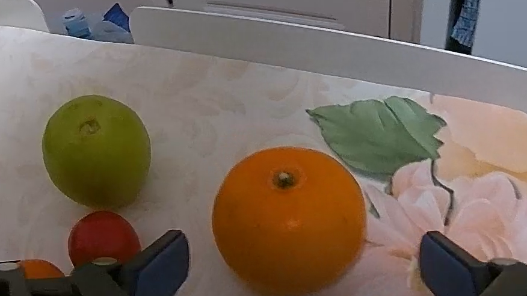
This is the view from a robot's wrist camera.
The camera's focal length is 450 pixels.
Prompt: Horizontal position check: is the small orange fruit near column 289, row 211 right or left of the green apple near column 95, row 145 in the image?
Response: Right

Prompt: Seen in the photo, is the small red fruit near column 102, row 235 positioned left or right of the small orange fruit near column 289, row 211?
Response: Left

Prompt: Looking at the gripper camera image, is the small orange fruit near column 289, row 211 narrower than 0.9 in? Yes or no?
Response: No

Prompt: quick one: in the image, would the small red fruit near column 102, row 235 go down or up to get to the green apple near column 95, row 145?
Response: Up

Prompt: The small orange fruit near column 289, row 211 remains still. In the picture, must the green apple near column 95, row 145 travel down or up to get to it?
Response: Down

